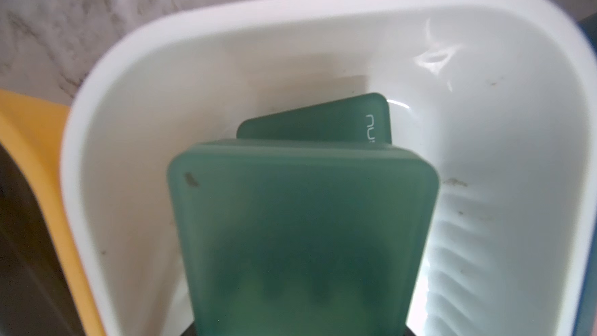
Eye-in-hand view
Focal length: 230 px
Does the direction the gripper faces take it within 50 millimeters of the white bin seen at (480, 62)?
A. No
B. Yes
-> A. No
